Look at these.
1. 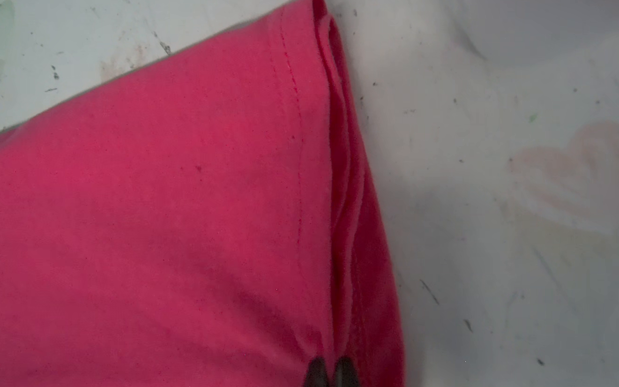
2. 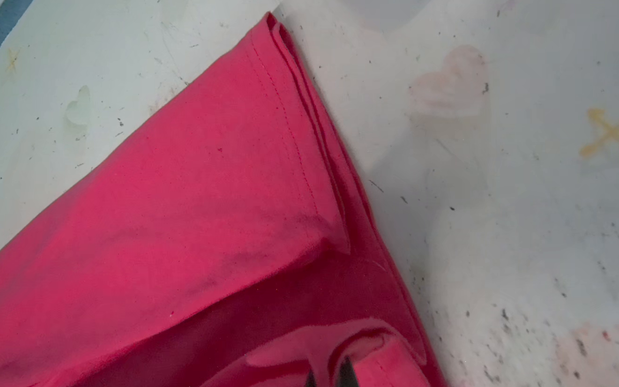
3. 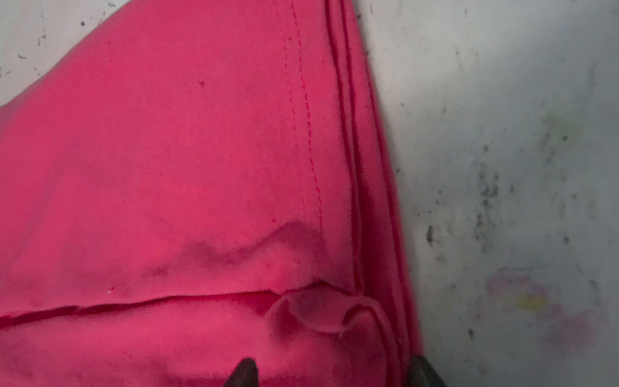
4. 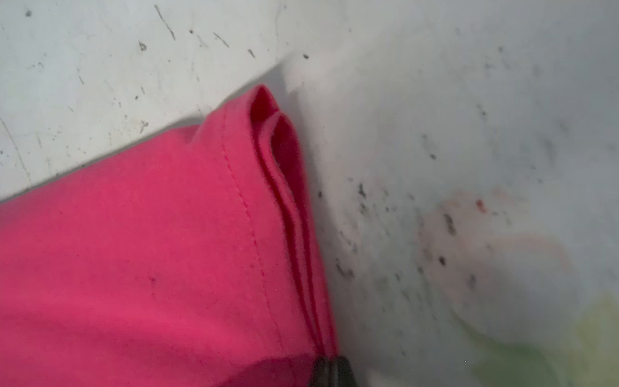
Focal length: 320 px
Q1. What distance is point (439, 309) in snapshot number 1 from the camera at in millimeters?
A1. roughly 106mm

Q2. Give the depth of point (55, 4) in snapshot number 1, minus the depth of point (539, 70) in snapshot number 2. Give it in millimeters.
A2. 46mm

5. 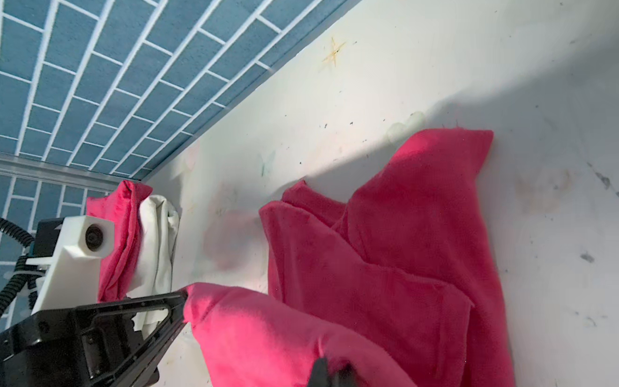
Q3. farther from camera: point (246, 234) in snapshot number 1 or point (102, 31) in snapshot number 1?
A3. point (102, 31) in snapshot number 1

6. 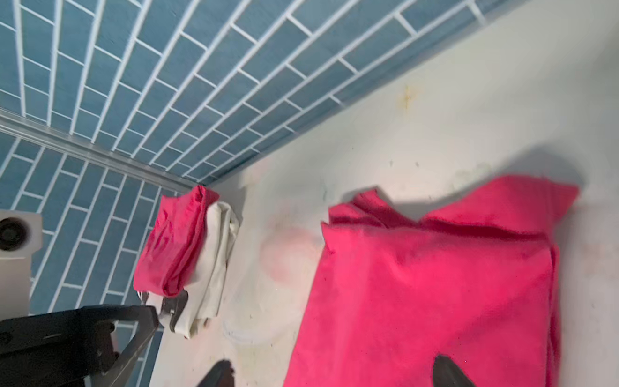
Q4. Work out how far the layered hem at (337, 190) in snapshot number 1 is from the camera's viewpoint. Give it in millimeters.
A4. roughly 111mm

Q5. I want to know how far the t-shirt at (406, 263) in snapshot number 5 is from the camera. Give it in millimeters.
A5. roughly 210mm

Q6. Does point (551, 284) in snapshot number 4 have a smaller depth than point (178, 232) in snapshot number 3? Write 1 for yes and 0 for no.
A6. 1

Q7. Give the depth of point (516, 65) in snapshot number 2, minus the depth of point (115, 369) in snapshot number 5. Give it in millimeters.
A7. -65mm

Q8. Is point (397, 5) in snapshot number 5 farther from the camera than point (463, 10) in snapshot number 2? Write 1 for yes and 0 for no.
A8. 1

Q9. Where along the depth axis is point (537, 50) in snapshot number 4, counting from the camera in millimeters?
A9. roughly 79mm

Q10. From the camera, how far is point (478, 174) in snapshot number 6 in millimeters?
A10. roughly 259mm

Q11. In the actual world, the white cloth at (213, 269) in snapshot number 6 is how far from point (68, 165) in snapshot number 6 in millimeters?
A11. roughly 459mm

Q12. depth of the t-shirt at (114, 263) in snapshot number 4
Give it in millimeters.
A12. roughly 142mm

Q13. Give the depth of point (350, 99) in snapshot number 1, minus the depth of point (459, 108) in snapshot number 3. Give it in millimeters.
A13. 22mm

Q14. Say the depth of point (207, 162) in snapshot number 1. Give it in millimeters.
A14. roughly 130mm

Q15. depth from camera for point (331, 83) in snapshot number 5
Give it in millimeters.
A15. roughly 326mm

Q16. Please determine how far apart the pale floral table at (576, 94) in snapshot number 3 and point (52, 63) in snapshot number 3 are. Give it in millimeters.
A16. roughly 262mm

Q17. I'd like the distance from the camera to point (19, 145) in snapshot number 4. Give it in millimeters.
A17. roughly 181mm

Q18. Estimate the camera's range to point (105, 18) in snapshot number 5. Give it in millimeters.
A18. roughly 380mm

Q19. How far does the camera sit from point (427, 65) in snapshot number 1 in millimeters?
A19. roughly 113mm

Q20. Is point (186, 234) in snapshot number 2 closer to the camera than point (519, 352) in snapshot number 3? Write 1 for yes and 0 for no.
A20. 0

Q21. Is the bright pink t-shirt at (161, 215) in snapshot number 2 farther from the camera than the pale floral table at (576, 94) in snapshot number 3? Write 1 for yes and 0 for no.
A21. 1

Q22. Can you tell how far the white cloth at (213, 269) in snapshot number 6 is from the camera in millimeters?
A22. roughly 572mm

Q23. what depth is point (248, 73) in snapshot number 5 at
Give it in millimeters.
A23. roughly 472mm

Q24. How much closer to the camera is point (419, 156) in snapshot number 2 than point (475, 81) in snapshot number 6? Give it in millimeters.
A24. 136mm

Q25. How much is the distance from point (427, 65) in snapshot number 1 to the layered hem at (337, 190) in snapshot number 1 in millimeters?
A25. roughly 54mm

